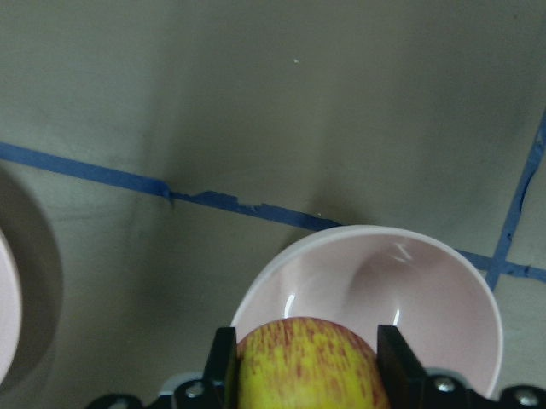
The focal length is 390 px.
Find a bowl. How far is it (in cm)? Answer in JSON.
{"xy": [361, 277], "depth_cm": 26.9}
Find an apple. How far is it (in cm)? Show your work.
Location: (302, 362)
Edge pixels: (240, 362), (376, 362)
Size in pixels = 376 - 240 = 136 px
Physical size ≈ 4.9 cm
Depth = focal length * physical size / size in pixels = 390 * 4.9 / 136 = 14.1 cm
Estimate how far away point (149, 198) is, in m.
0.248
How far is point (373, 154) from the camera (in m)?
0.256
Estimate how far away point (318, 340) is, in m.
0.140
